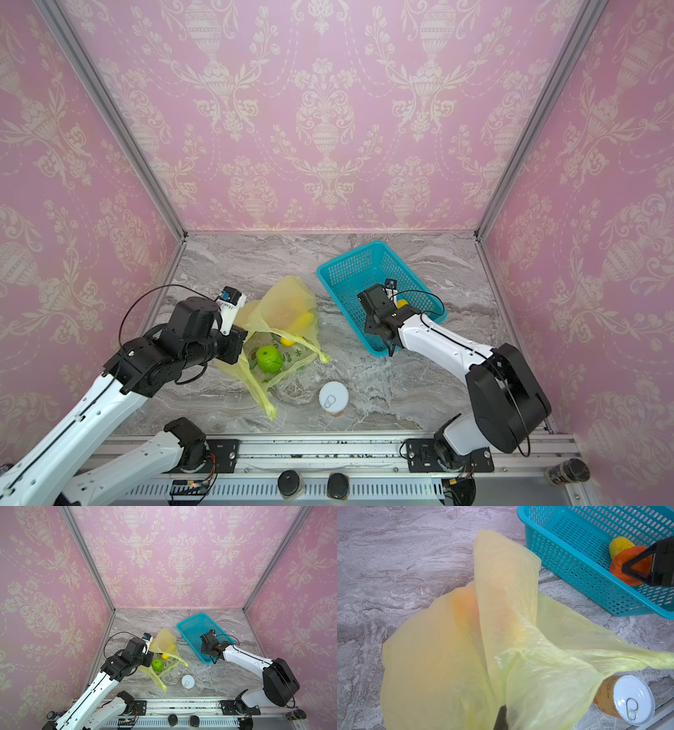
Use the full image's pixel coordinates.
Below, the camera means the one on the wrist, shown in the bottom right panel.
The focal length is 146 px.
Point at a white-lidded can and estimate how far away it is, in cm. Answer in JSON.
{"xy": [633, 700], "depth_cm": 25.0}
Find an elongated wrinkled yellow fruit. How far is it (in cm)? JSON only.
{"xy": [619, 546], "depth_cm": 37.1}
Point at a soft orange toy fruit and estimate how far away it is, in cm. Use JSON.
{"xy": [615, 566], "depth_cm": 32.4}
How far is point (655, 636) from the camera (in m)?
0.355
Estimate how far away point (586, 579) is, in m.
0.312
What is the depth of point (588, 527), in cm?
42.5
